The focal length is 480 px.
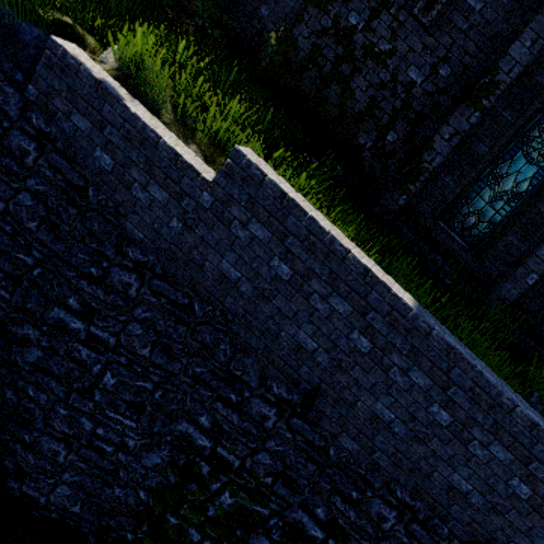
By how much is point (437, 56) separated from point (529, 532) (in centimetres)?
867

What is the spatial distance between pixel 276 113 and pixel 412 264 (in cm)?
430

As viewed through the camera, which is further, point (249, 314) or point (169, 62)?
point (169, 62)

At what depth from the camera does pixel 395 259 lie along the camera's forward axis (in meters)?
9.15

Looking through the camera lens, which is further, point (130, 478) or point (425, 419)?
point (130, 478)

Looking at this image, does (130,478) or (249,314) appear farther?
(130,478)

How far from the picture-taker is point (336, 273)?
6552 millimetres

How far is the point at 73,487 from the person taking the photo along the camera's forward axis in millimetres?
7795

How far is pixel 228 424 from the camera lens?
723cm

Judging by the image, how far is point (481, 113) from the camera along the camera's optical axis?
9.43m

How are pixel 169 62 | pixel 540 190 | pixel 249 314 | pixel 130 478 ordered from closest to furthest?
pixel 249 314 < pixel 130 478 < pixel 169 62 < pixel 540 190

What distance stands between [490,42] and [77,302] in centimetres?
878

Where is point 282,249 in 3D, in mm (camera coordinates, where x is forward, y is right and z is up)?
(6769, 159, 260)

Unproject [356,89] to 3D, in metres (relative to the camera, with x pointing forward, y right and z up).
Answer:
(10.59, 1.77, 3.64)

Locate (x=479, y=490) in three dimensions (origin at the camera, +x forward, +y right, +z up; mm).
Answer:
(6262, 2952, -3101)

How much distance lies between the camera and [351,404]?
6740 millimetres

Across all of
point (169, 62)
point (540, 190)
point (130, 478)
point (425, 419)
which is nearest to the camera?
point (425, 419)

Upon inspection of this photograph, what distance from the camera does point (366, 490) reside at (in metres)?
6.73

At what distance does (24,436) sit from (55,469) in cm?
75

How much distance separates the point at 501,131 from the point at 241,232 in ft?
19.3

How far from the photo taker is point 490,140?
31.6 feet

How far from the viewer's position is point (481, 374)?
606 cm

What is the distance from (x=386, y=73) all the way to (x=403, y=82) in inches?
15.1
